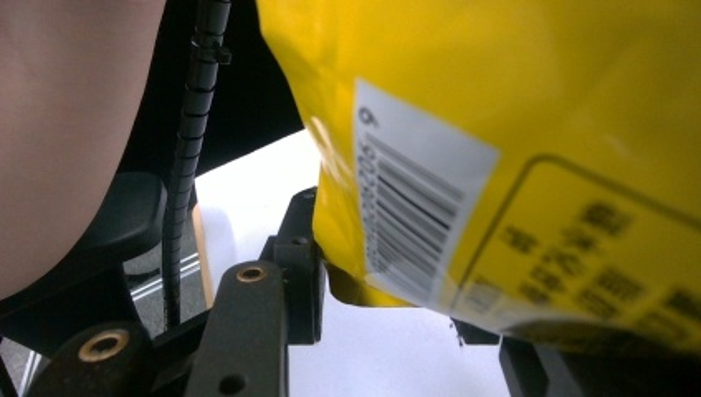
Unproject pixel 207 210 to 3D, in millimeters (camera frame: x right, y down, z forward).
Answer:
(-131, 12, 330)

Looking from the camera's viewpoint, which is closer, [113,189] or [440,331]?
[440,331]

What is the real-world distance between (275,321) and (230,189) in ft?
0.99

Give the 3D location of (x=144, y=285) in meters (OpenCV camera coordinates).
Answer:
(-0.665, 0.283, 1.159)

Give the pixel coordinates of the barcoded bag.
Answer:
(496, 100)

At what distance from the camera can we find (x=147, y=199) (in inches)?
10.34

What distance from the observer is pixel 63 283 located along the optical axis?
22.9 centimetres

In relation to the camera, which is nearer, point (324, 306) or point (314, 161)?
point (324, 306)

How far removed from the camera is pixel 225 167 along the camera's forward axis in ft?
1.21

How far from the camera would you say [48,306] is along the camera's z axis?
252 millimetres

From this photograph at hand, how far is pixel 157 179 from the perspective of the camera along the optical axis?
11.16 inches

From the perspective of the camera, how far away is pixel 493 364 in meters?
0.18

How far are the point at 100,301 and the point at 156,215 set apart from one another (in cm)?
9.4

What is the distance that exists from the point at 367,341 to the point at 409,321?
27 mm

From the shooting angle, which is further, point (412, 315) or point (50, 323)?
point (50, 323)

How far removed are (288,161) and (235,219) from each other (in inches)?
3.07

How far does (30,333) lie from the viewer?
0.858ft

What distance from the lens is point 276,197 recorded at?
319mm
